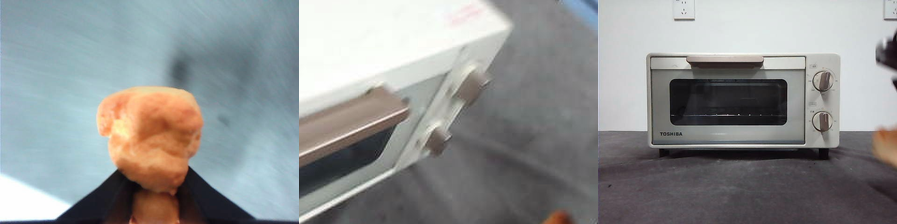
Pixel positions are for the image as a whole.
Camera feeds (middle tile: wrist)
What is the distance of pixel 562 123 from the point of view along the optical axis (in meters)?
0.721

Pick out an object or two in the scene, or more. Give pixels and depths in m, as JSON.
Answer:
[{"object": "handle", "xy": [299, 140], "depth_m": 0.260}]

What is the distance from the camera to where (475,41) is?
15.06 inches

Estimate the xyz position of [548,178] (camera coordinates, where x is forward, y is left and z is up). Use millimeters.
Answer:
(627, -127, -85)

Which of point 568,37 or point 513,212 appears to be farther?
point 568,37

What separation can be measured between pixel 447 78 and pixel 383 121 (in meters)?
0.113

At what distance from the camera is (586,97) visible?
31.28 inches

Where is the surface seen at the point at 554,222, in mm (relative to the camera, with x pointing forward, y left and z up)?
(497, -108, -113)

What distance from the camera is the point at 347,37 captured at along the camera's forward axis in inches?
12.48

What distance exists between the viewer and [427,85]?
0.382 m

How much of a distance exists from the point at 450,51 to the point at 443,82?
41 millimetres

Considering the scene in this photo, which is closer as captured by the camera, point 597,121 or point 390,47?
point 390,47

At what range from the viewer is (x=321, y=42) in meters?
0.303

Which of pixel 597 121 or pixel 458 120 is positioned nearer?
pixel 458 120

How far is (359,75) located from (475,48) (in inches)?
4.92

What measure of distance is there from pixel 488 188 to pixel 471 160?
43 mm

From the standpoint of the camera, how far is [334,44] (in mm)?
306

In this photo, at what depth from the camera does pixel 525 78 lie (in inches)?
30.03
